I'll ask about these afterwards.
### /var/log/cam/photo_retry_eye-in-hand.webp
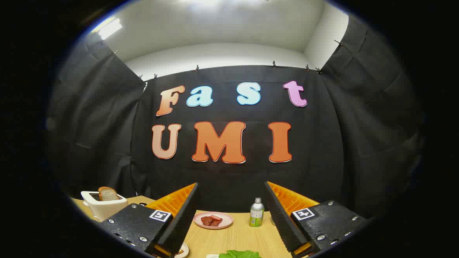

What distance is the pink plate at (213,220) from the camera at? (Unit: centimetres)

46.1

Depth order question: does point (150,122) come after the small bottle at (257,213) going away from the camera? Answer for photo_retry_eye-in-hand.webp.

Yes.

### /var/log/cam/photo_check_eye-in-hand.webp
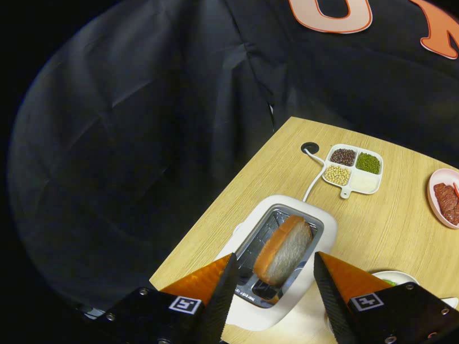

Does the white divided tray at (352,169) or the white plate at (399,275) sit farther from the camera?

white divided tray

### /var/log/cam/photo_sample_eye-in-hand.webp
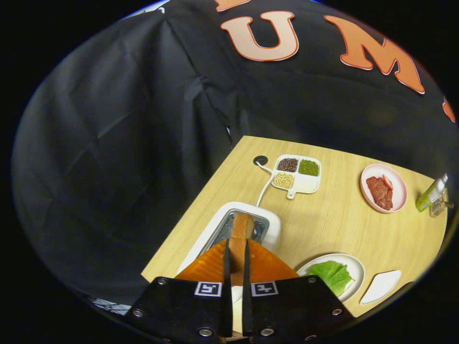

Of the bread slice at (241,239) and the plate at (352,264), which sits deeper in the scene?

plate

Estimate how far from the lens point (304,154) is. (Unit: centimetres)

54.9

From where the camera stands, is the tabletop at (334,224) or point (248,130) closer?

tabletop at (334,224)

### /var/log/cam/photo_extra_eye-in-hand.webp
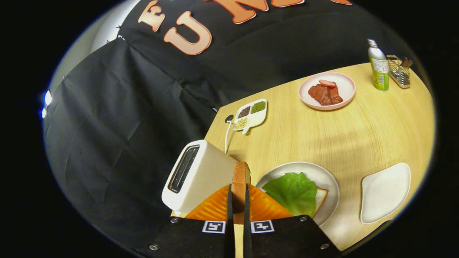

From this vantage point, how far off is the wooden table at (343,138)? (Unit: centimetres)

24.0

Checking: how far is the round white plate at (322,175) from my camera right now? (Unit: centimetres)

21.1

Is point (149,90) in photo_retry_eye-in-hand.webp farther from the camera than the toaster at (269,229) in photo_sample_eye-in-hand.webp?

Yes.

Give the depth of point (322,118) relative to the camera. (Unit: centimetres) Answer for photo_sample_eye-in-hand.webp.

55.0

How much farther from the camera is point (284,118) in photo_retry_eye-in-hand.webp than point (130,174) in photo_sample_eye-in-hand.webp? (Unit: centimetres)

20.1

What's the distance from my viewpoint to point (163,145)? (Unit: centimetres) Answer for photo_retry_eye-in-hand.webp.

95.4

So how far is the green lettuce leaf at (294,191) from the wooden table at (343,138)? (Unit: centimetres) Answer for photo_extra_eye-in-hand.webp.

18.8

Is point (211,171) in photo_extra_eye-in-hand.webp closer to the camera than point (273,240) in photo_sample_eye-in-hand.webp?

No.

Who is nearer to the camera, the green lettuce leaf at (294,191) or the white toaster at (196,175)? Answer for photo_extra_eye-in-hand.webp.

green lettuce leaf

